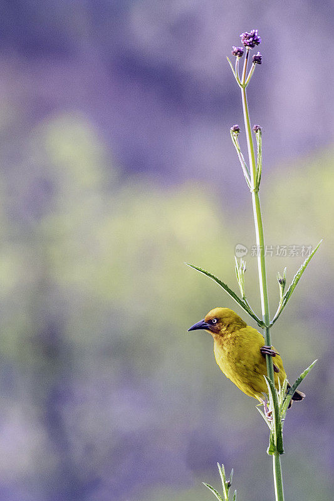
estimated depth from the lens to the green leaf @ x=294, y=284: 56.3 centimeters
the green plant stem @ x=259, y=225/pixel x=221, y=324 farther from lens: Pixel x=221, y=324
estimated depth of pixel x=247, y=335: 66.1 centimeters
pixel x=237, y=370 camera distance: 65.6 centimeters
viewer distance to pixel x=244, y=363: 64.7 centimeters
